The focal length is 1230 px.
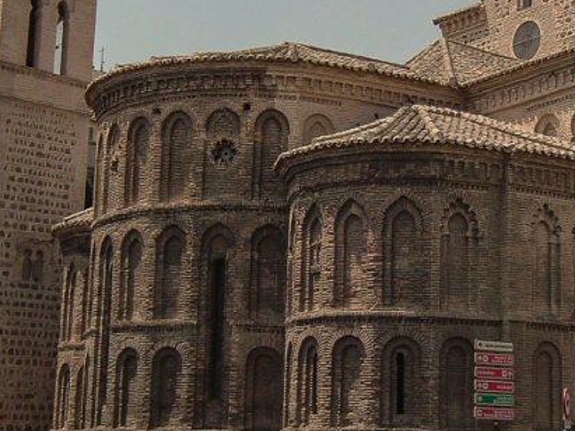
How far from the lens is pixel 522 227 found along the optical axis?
24.9m

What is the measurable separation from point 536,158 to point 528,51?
7912 mm

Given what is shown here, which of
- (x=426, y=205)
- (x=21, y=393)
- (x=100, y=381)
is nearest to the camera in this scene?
(x=426, y=205)

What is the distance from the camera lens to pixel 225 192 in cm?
2764

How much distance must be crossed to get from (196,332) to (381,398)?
519 centimetres

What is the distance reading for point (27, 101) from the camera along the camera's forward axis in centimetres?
3835

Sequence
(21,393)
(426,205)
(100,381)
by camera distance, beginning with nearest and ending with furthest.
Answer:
(426,205), (100,381), (21,393)

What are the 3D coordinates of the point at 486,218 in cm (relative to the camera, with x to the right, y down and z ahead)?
(397, 7, 2466)

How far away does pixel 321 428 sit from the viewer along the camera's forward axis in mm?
24020

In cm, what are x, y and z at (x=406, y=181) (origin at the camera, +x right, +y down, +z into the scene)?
(235, -68, 2439)

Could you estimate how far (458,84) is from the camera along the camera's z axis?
100 ft

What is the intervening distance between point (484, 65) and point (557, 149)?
21.1 ft

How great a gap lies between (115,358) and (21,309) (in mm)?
10071

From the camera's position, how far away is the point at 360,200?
80.5 ft

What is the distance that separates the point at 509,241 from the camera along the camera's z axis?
24656 millimetres

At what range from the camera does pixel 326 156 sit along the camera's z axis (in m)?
25.0

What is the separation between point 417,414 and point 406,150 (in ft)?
16.9

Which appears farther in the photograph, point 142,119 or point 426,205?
point 142,119

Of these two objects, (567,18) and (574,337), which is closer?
(574,337)

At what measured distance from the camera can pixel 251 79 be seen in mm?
27941

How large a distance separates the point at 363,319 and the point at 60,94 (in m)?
18.5

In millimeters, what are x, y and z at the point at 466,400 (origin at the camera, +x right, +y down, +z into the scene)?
(3483, 3605, 23948)

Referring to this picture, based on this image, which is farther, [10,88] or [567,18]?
[10,88]
